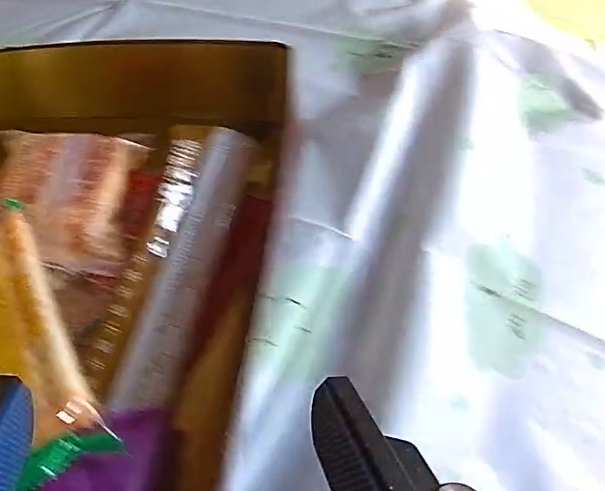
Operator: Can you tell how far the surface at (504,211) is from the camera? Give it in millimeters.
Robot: The depth is 270 mm.
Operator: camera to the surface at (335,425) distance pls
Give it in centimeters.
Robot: I'd say 10.2 cm.
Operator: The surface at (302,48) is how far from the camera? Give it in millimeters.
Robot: The surface at (302,48) sits about 356 mm away.
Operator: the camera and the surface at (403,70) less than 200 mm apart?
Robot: Nope
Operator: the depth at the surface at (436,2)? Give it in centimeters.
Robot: About 41.6 cm from the camera.
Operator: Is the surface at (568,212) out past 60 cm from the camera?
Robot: Nope
